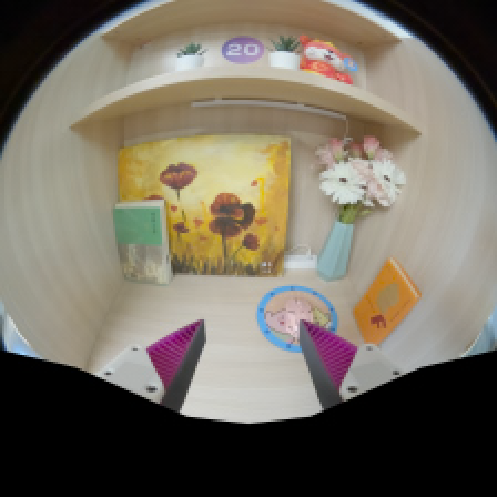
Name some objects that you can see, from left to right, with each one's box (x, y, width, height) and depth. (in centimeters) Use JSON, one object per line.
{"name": "green book", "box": [113, 200, 60, 86], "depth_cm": 47.3}
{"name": "poppy flower painting", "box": [118, 135, 173, 142], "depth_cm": 48.4}
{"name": "round blue coaster", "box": [257, 286, 80, 67], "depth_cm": 41.3}
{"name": "white power strip", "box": [284, 255, 33, 13], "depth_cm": 61.7}
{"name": "flower bouquet", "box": [315, 135, 91, 145], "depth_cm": 35.2}
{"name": "light blue vase", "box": [317, 220, 36, 62], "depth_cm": 50.9}
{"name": "orange book", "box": [353, 257, 69, 87], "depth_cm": 33.1}

